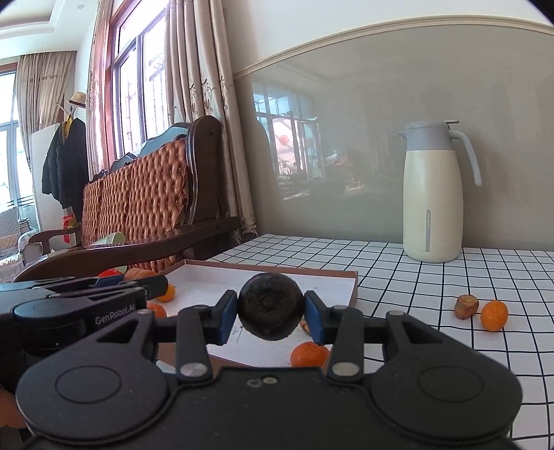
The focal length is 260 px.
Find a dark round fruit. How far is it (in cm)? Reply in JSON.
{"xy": [270, 308], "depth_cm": 12.6}
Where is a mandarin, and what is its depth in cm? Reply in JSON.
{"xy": [308, 353], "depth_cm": 21.7}
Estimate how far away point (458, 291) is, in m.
0.32
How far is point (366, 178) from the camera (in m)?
0.61
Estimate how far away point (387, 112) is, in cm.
53.1
